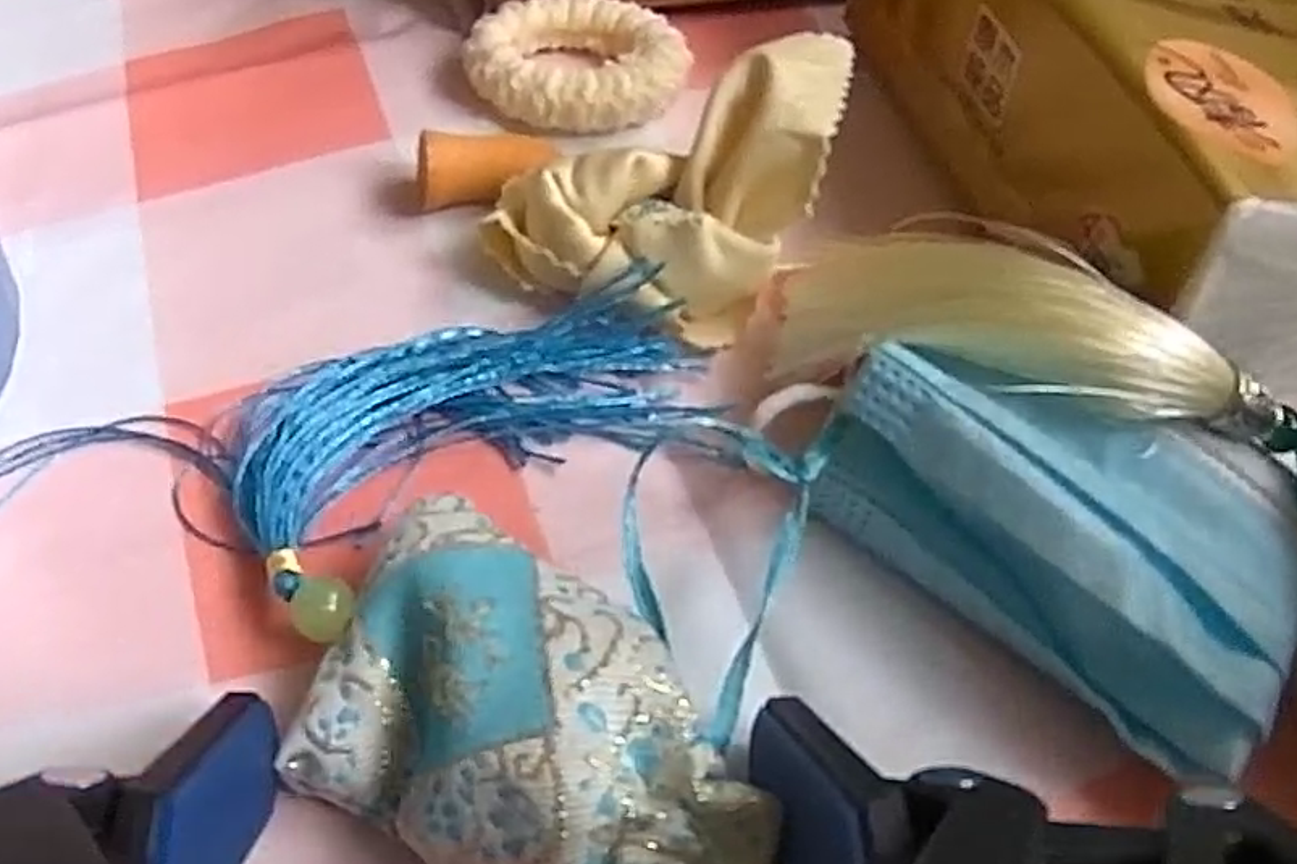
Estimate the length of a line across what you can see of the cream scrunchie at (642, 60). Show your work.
Actual size ≈ 4.9 cm
Edge pixels: (462, 63), (688, 63)
Size in the image = 688 - 462 = 226 px
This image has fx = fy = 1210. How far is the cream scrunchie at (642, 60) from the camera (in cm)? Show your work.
Distance = focal length · actual size / size in the image = 1210 · 4.9 / 226 = 26.2 cm
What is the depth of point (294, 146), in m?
0.25
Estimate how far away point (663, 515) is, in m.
0.19
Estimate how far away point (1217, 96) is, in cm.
17.0
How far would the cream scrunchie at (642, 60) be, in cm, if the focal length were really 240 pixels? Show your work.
Distance = focal length · actual size / size in the image = 240 · 4.9 / 226 = 5.2 cm
